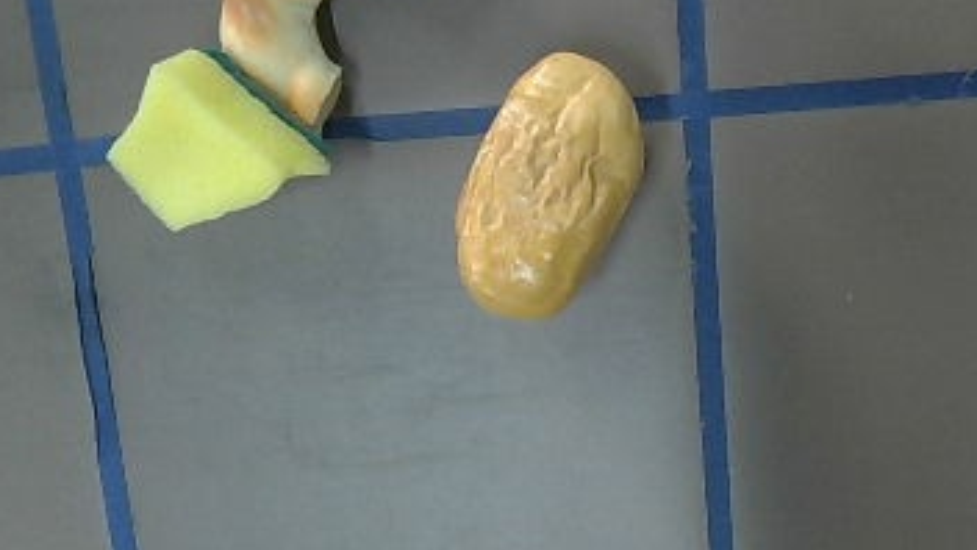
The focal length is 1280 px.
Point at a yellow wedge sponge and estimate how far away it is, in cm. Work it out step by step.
Pixel: (204, 154)
Opposite edges: (158, 219), (259, 97)
Apparent span = √((259 − 158)² + (219 − 97)²) = 158 px
Physical span ≈ 5.8 cm
Depth = focal length × physical span / apparent span = 1280 × 5.8 / 158 = 47.0 cm
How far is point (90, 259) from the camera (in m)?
0.490
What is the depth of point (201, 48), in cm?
47.5
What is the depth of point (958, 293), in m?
0.482
